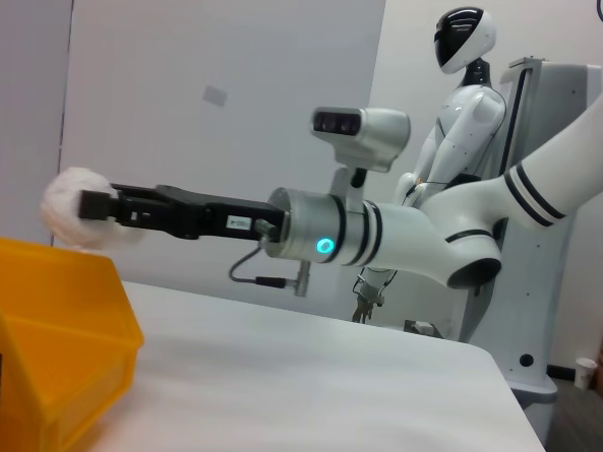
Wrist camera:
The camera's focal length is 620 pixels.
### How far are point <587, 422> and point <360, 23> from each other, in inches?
Around 93.1 in.

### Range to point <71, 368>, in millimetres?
It's roughly 486 mm from the lens.

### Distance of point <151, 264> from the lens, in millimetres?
Around 864 mm.

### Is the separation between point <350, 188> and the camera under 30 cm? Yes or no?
no

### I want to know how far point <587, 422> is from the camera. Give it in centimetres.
Its depth is about 260.4 cm.

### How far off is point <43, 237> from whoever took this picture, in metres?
0.841 m from the camera.

